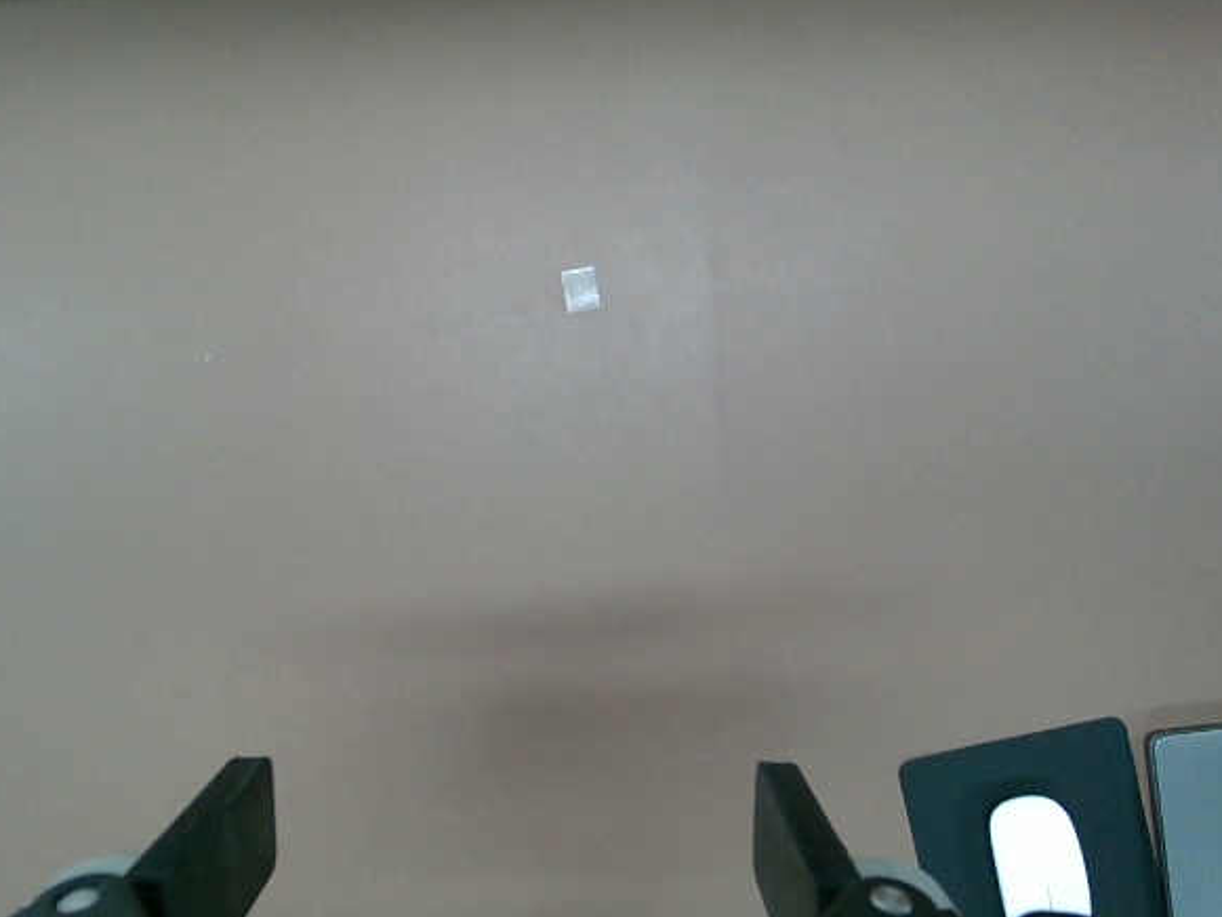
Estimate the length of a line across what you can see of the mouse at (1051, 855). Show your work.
Physical size: about 5.7 cm
Endpoints: (996, 865), (1081, 850)
Size in pixels = sqrt((1081 - 996)^2 + (865 - 850)^2) = 86 px
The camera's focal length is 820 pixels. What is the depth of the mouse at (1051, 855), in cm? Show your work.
Distance = focal length * physical size / size in pixels = 820 * 5.7 / 86 = 54.3 cm
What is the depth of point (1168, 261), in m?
0.547
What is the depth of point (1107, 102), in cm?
54.2
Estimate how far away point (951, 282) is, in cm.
55.7
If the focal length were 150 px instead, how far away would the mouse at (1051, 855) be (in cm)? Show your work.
Distance = focal length * physical size / size in pixels = 150 * 5.7 / 86 = 9.9 cm
